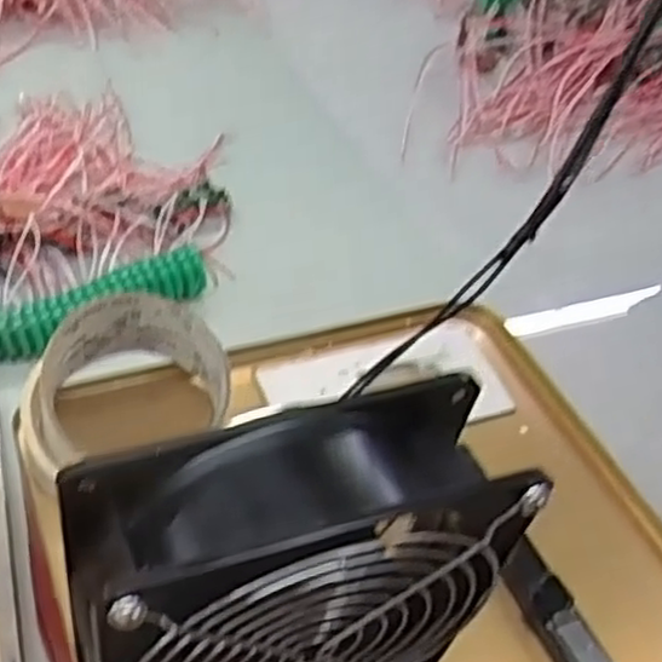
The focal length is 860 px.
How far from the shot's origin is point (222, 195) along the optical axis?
0.564m

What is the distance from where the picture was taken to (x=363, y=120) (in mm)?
667

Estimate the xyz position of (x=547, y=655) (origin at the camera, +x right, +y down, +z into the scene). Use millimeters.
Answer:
(77, 118, 315)

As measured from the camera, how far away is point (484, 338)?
429mm

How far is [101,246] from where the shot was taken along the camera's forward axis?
506 mm

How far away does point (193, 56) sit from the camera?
2.321ft

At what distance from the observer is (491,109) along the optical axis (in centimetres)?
68.1

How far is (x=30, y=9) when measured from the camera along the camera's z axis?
0.707 m

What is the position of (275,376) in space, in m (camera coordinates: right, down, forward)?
(-0.027, 0.022, 0.390)

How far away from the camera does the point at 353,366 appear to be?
15.67 inches

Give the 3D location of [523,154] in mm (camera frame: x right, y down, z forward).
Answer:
(126, -117, 651)

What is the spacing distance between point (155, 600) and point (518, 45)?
624 mm

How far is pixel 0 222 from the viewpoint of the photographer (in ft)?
1.558
